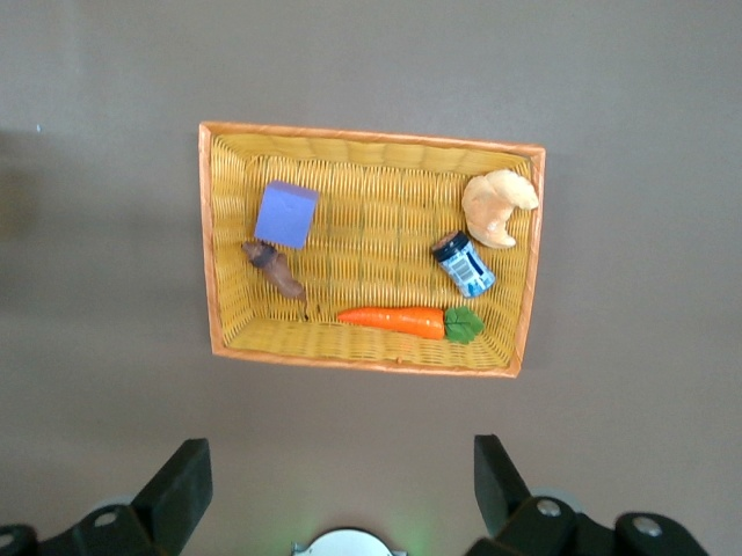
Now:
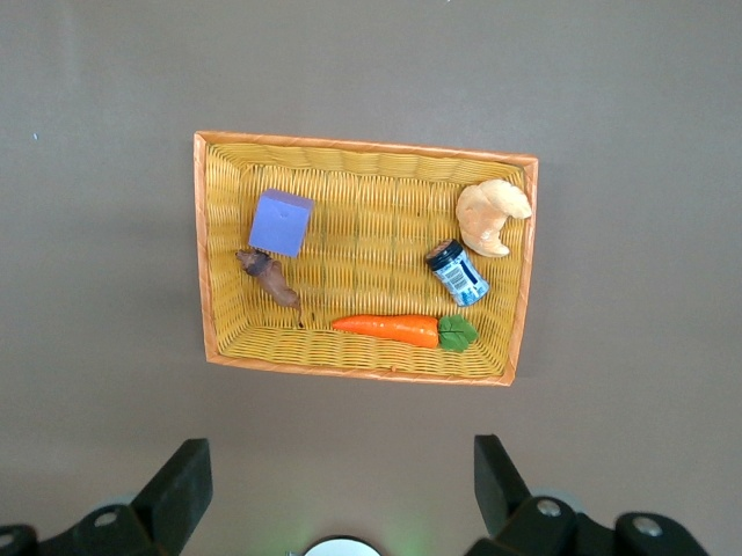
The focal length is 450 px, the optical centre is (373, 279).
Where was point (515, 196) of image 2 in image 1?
[522, 186]
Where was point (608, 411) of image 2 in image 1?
[613, 403]
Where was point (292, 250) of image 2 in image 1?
[298, 242]
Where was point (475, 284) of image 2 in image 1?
[482, 275]
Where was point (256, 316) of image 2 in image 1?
[262, 309]
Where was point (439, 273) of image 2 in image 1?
[445, 265]
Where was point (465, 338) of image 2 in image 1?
[471, 330]
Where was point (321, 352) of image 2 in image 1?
[327, 344]
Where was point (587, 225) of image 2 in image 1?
[593, 216]
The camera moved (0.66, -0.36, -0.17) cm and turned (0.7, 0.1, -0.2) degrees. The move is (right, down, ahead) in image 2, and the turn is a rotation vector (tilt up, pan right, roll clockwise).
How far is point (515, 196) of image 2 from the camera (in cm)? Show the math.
Match in image 1: (522, 186)
Lens distortion: small
Without the rotation = (522, 186) rotated by (-0.7, -0.1, 0.2) degrees = (521, 192)
Shift in x = 521 - 515 = 6 px, too small to triangulate
Depth: about 50.0 cm
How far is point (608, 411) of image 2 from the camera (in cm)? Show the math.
Match in image 1: (613, 403)
Lens distortion: small
Without the rotation = (613, 403) rotated by (-0.7, -0.1, 0.2) degrees = (612, 410)
Shift in x = 612 - 608 = 4 px, too small to triangulate
Depth: about 63.6 cm
